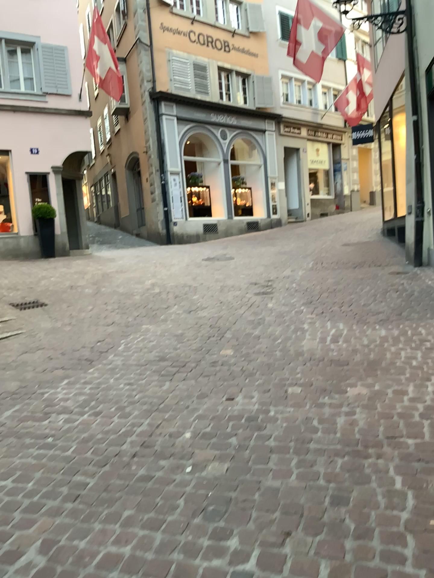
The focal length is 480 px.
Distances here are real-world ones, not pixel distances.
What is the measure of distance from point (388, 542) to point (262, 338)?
9.29 feet

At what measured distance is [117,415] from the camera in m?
3.12

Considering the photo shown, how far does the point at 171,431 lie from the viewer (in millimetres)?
2832

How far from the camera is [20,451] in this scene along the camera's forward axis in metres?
2.76

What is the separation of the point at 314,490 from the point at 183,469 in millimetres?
665

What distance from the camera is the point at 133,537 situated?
1.95 metres

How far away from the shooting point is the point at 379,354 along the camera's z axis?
12.5ft

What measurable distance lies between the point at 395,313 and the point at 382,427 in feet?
8.52

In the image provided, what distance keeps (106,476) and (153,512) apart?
0.43 m

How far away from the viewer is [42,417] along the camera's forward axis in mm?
3182

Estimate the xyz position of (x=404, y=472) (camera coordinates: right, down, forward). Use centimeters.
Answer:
(86, 86, 219)

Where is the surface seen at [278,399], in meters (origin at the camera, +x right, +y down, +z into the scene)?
(0.40, 0.76, 3.12)

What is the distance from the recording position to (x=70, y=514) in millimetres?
2143

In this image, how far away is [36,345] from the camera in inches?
191

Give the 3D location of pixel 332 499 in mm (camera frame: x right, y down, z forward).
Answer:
(493, 919, 2045)

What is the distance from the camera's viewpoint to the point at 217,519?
200 cm

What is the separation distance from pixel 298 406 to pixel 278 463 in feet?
2.17
